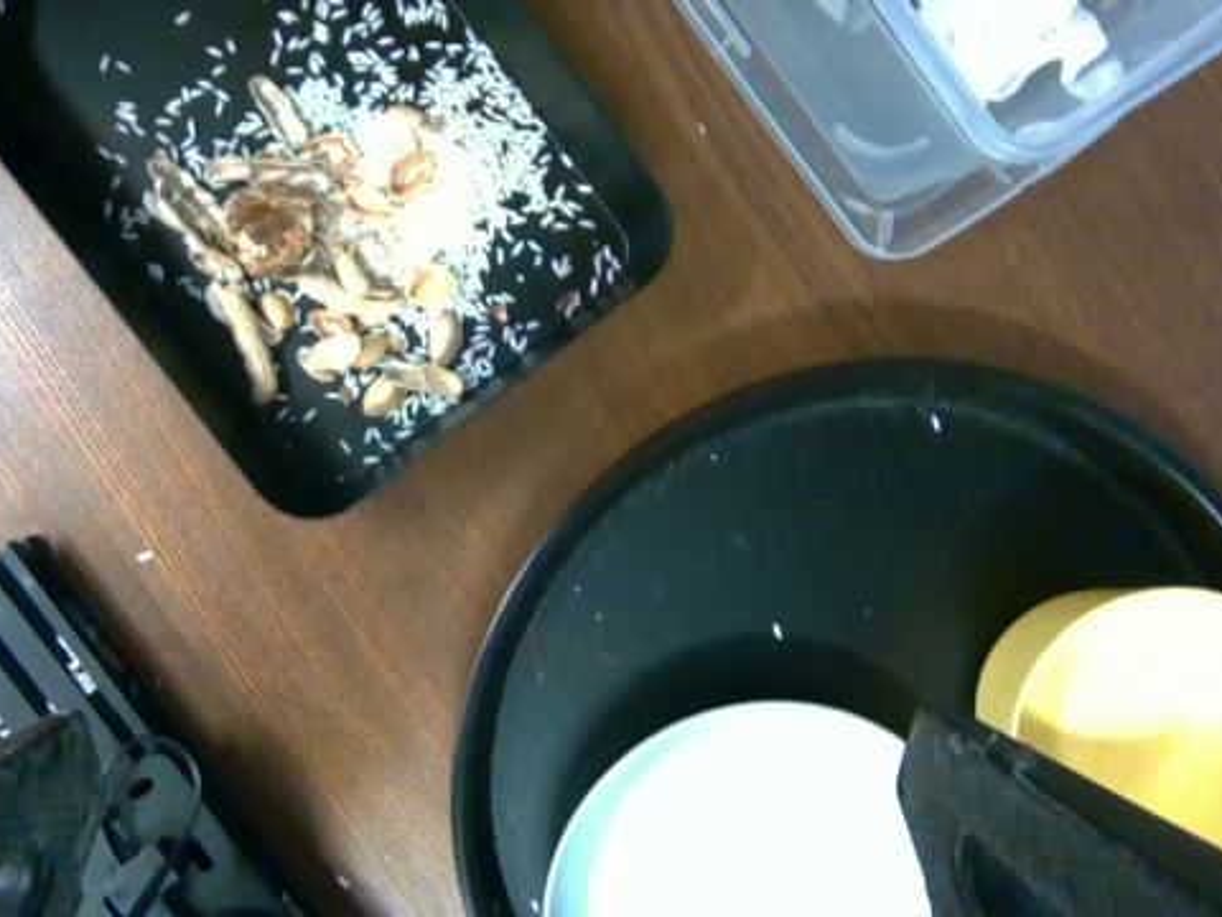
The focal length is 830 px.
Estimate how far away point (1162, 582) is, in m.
0.356
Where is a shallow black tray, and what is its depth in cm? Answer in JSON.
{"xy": [882, 500], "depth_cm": 35.3}
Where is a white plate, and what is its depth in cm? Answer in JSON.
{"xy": [742, 818], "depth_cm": 35.8}
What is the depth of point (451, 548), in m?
0.355
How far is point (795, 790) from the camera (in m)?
0.356
